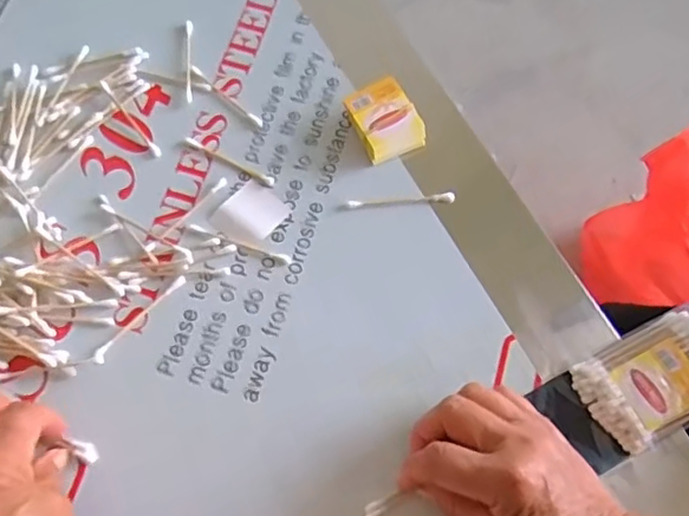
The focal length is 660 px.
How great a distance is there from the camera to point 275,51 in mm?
499

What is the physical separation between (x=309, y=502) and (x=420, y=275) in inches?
6.22

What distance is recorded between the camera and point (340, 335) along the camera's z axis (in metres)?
0.42

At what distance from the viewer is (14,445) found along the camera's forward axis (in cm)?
34.2

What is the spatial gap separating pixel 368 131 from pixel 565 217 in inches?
23.37

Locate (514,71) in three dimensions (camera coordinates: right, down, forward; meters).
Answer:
(0.258, -0.283, 1.004)

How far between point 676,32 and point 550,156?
0.33m

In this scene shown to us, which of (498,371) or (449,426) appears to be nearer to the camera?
(449,426)

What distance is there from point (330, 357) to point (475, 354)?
0.09 metres

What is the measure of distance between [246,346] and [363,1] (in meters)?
0.78

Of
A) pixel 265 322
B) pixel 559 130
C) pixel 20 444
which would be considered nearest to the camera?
pixel 20 444

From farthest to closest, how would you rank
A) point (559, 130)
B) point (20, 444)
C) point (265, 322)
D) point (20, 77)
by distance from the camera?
point (559, 130) → point (20, 77) → point (265, 322) → point (20, 444)

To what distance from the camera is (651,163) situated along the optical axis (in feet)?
2.26

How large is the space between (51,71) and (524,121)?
0.69m

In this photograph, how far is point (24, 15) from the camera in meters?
0.52

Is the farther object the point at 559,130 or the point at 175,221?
the point at 559,130

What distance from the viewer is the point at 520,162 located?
0.96 m

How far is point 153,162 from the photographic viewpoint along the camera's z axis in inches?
18.45

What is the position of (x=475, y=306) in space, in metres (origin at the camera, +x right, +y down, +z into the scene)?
(0.084, 0.031, 0.426)

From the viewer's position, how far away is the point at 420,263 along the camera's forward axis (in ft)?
1.44

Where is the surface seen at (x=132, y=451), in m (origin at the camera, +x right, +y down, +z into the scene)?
(-0.129, 0.118, 0.403)

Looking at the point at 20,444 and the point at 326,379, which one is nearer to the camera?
the point at 20,444

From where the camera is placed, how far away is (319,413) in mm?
409
